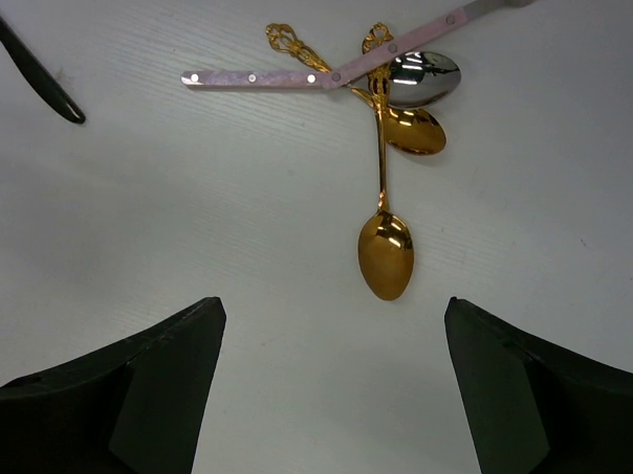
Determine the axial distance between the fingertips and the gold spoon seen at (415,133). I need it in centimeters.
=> 17.8 centimeters.
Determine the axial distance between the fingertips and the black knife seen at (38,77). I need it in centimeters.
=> 23.6 centimeters.
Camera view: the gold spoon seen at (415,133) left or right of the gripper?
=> Right.
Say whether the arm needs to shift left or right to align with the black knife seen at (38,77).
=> Left.
